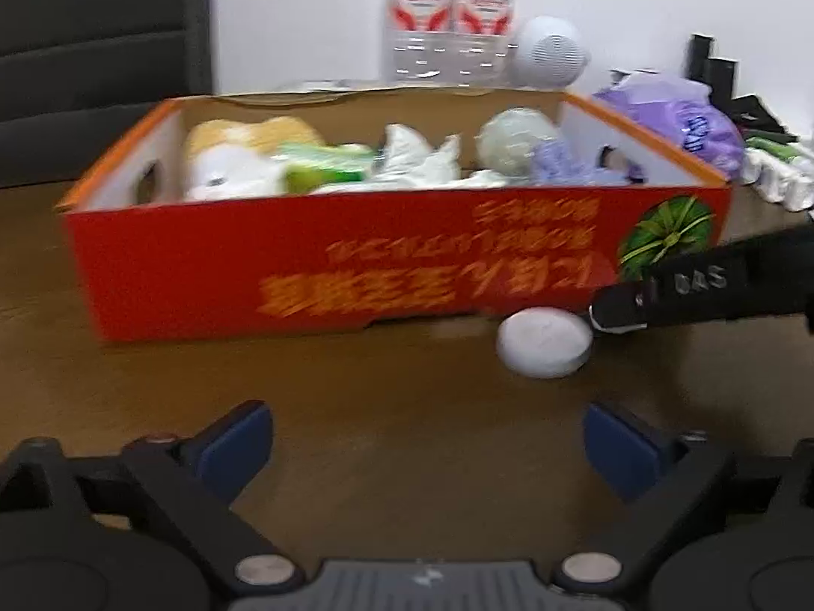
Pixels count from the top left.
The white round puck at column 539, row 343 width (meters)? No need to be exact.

about 0.04 meters

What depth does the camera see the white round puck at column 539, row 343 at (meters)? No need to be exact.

about 0.24 meters

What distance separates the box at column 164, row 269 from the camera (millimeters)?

about 218 millimeters

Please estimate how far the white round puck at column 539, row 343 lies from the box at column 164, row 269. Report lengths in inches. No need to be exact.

about 6 inches

